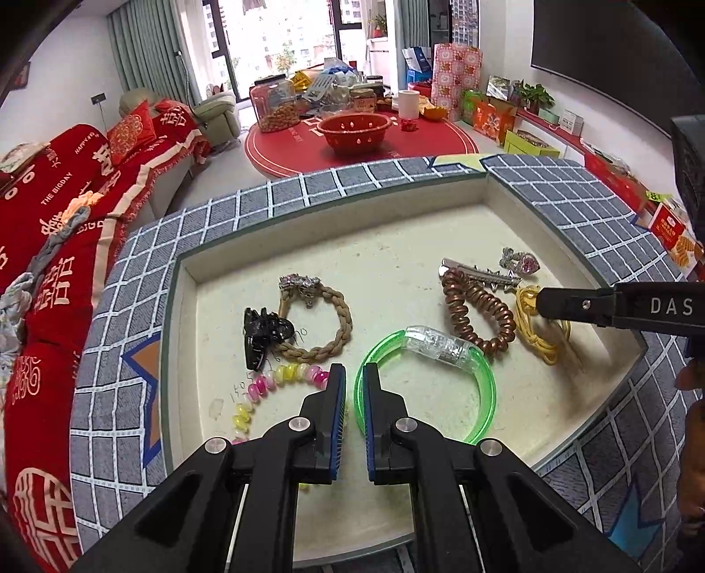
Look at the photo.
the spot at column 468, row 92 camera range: 66.5 inches
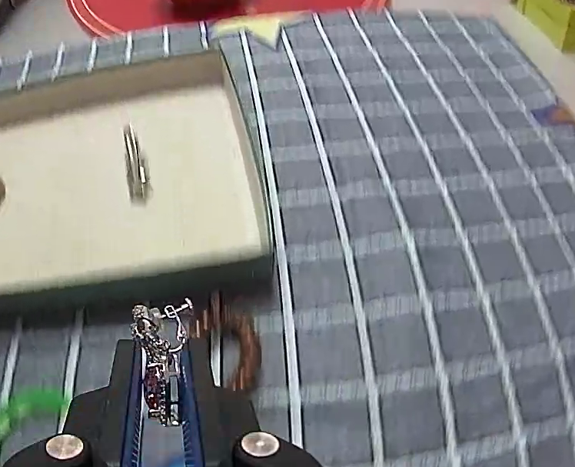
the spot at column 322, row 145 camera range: 13.5 inches
